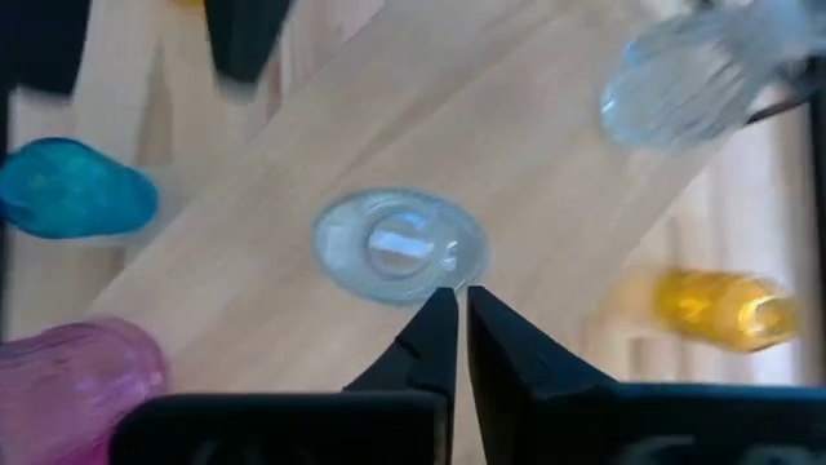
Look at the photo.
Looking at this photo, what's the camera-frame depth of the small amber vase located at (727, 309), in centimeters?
30.3cm
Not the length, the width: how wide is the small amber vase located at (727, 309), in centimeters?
5.6cm
